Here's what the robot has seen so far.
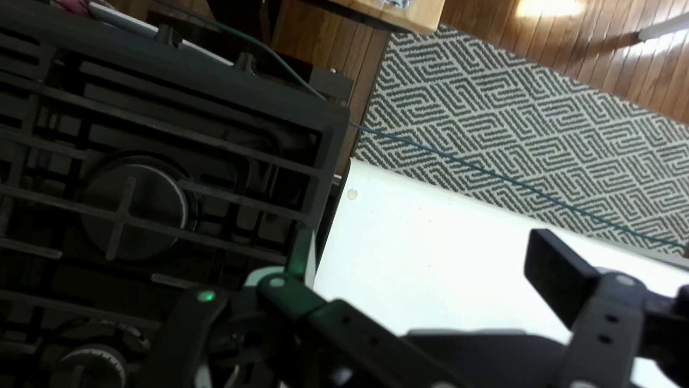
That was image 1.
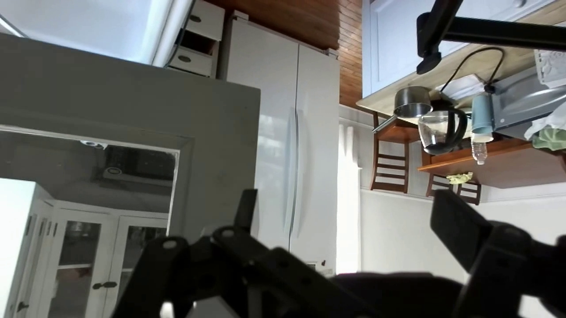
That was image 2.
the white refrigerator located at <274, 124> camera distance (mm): 1816
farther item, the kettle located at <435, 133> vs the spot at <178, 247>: kettle located at <435, 133>
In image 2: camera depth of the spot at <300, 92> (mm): 1951
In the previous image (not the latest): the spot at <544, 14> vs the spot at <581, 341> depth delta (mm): 1151
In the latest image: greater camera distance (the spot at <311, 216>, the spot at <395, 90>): spot at <311, 216>
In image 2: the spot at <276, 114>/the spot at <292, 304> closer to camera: spot at <292, 304>
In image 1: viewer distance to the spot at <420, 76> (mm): 1178
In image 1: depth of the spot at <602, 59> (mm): 1282
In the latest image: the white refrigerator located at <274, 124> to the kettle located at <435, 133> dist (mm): 846
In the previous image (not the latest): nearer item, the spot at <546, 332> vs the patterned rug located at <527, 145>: spot at <546, 332>
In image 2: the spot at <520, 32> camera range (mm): 400
